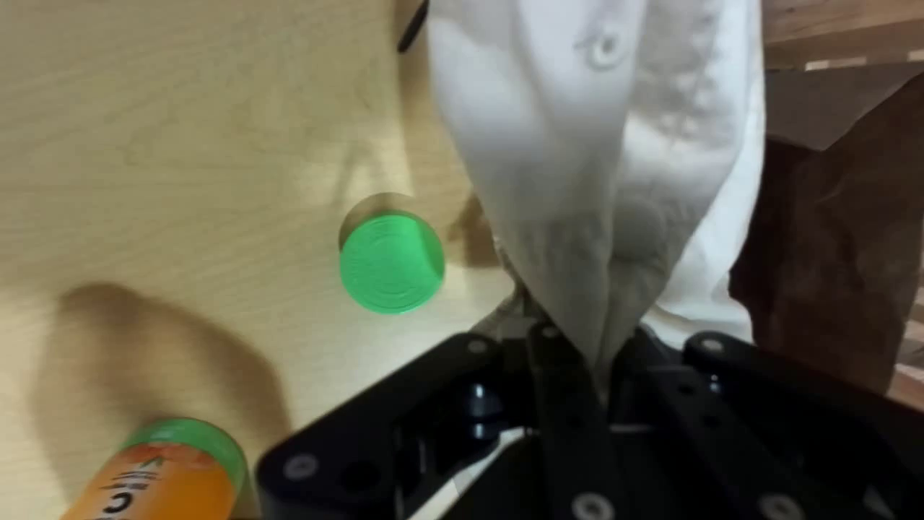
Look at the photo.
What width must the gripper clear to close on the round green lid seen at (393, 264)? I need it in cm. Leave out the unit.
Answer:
7
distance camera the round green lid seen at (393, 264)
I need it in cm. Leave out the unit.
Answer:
35
